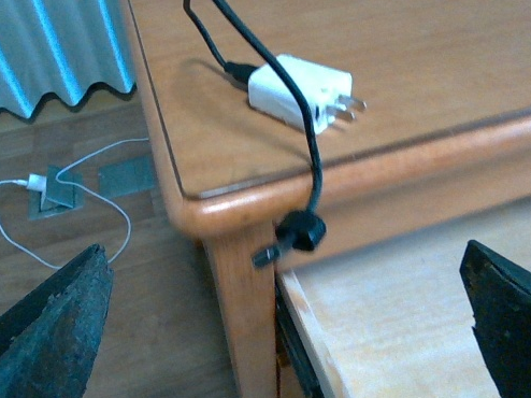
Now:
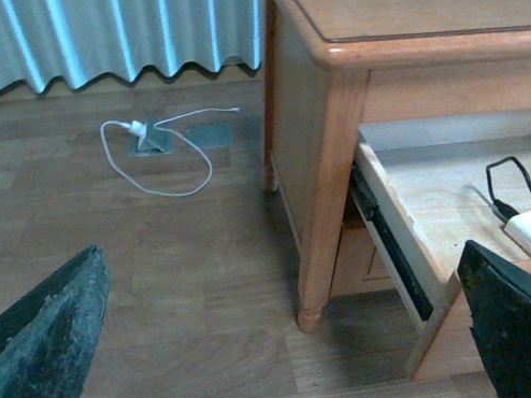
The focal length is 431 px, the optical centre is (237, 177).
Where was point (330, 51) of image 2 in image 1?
[197, 214]
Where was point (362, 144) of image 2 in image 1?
[287, 279]
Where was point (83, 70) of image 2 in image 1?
out of view
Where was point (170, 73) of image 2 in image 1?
[73, 101]
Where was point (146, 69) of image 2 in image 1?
[46, 97]
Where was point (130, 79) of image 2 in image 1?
[26, 114]
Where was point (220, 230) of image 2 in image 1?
[146, 309]
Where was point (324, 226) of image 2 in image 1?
[252, 374]
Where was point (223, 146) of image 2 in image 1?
[142, 190]
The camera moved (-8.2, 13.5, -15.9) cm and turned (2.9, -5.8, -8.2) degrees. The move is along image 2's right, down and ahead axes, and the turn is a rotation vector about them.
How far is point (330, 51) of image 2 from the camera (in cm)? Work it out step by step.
In image 1: (197, 214)
Lens distortion: small
Corrected for the turn = (197, 214) rotated by (-2.9, 5.8, 8.2) degrees = (234, 233)
Parallax in y = 233 - 51 = 182 px
Pixels from centre = 233 - 177 = 56 px
Depth = (focal length * move down - pixels from centre * move ahead) / parallax = (431 * 13.5 - 56 * (-15.9)) / 182 = (5818.5 - (-890.4)) / 182 = 6708.9 / 182 = 36.9 cm
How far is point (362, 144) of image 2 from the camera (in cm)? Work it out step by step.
In image 1: (287, 279)
Lens distortion: small
Corrected for the turn = (287, 279) rotated by (-2.9, 5.8, 8.2) degrees = (316, 314)
Parallax in y = 314 - 144 = 170 px
Pixels from centre = 314 - 177 = 137 px
Depth = (focal length * move down - pixels from centre * move ahead) / parallax = (431 * 13.5 - 137 * (-15.9)) / 170 = (5818.5 - (-2178.3)) / 170 = 7996.8 / 170 = 47.0 cm
